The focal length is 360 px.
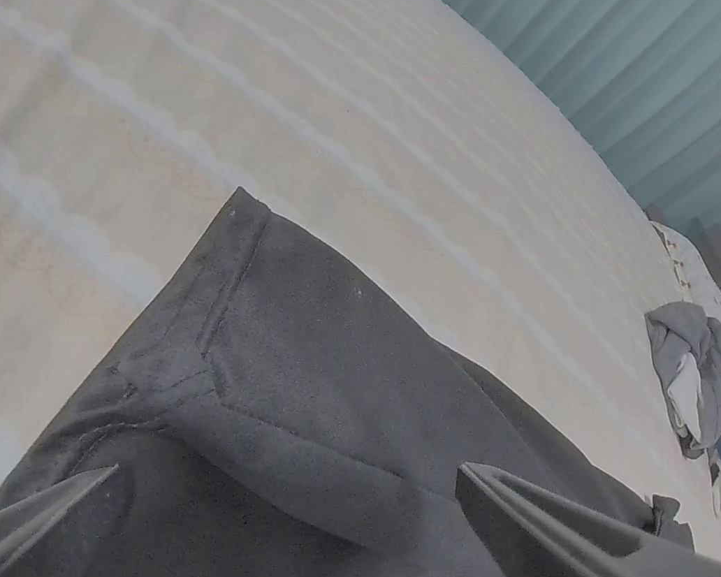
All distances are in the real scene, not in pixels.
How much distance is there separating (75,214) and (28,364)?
0.07 m

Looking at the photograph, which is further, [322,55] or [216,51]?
[322,55]

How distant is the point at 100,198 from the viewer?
0.13 m

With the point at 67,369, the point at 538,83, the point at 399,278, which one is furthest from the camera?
the point at 538,83

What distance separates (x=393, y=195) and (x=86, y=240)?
188 millimetres

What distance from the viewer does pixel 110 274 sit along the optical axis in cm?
11.6

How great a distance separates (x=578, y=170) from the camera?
677 mm

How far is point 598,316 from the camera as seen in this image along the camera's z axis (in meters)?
0.38

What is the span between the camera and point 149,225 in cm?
13.5

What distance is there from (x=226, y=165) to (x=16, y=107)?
4.47 inches

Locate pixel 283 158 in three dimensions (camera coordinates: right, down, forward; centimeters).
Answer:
(-4.3, -7.6, 20.1)

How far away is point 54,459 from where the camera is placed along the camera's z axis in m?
0.07

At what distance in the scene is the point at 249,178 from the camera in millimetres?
179

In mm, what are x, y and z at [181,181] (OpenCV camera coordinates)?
(-83, -51, 154)

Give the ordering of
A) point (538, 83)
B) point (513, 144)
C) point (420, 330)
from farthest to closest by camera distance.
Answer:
point (538, 83)
point (513, 144)
point (420, 330)

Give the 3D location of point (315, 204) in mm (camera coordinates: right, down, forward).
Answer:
(-24, -47, 197)

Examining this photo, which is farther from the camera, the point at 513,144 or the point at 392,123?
the point at 513,144

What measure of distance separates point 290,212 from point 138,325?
0.323ft

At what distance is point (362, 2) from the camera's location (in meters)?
0.46

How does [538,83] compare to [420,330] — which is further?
[538,83]

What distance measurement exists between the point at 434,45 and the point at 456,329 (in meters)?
0.52

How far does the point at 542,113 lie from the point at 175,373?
909 millimetres

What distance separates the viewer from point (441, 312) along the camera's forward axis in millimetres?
216
